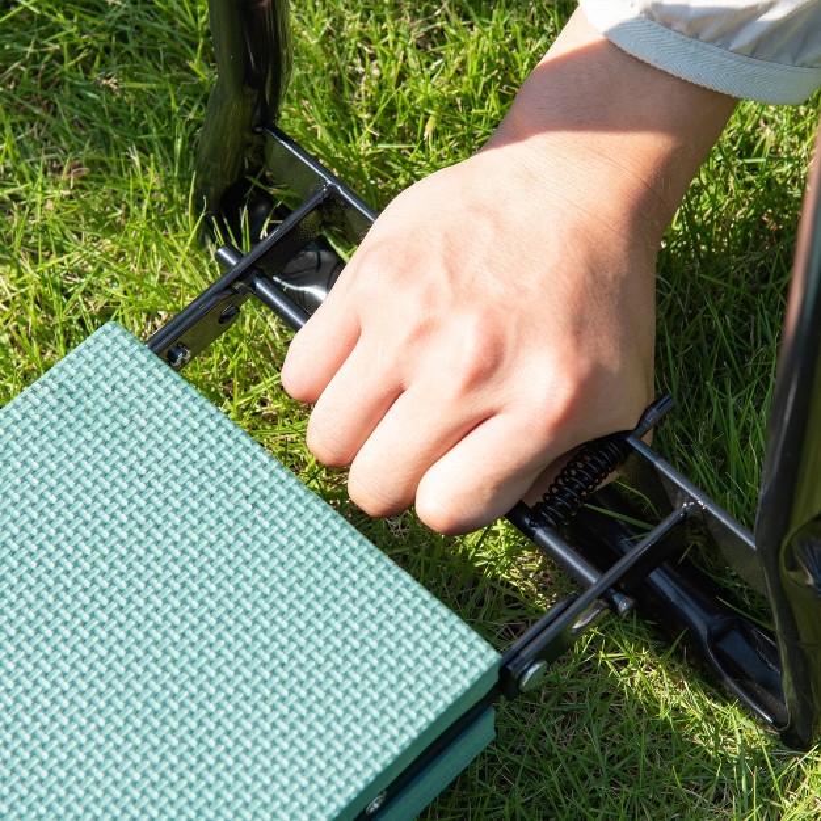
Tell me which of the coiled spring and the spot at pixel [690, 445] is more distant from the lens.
spot at pixel [690, 445]
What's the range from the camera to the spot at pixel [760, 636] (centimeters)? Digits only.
75.3
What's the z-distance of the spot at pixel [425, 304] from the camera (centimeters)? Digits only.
69.6
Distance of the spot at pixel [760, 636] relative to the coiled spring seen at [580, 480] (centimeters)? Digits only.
12.6
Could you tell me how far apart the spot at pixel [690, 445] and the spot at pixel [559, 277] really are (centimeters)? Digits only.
16.7
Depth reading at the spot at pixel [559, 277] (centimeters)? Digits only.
69.7
